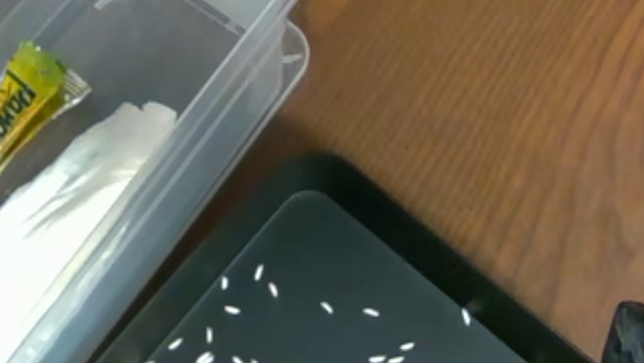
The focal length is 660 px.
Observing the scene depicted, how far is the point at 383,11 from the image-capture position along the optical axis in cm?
33.7

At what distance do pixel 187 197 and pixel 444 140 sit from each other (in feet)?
0.41

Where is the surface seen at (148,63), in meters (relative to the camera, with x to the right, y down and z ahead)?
(-0.088, -0.060, 0.324)

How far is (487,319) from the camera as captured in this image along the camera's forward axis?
11.85 inches

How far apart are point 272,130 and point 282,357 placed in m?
0.10

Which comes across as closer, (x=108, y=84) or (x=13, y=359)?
(x=13, y=359)

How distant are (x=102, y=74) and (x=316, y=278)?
147 mm

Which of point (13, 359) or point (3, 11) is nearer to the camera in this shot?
point (13, 359)

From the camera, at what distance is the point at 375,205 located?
12.16 inches

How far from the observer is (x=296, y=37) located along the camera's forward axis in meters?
0.33

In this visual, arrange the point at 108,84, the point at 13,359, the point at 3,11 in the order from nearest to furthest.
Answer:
1. the point at 13,359
2. the point at 3,11
3. the point at 108,84

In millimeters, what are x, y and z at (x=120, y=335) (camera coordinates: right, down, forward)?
(-90, 68, 293)

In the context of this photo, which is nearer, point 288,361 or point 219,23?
point 288,361

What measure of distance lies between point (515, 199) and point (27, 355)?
0.22 meters

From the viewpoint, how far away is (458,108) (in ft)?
1.07

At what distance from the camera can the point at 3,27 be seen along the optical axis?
0.975 feet

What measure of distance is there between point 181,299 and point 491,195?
0.15 meters

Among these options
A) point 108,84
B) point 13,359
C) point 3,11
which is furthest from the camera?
point 108,84

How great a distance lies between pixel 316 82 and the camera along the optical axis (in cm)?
32.8

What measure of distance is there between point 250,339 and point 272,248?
41 millimetres

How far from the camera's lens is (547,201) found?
318 mm

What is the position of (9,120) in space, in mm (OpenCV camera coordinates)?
(-145, -28, 293)

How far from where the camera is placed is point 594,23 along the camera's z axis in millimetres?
339
